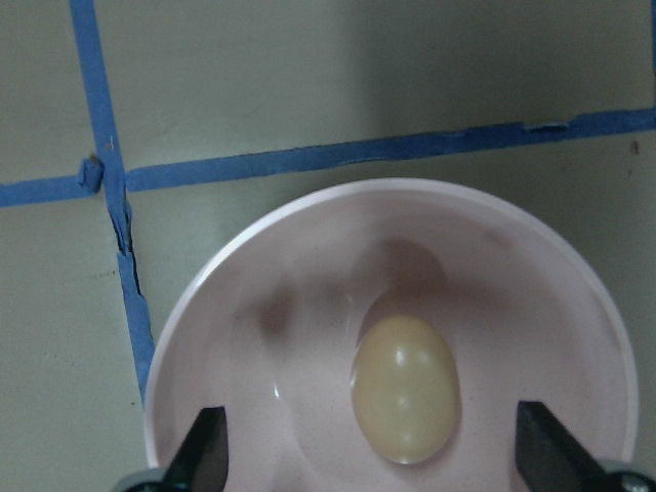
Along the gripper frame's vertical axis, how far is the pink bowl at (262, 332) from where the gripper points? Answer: Just 0.02 meters up.
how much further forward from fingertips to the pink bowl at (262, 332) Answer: 0.04 meters from the fingertips.
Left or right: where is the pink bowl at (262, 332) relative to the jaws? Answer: From what I can see, left.
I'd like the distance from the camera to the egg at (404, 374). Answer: Close to 0.18 meters.
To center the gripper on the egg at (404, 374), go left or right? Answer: It's right for the egg at (404, 374).
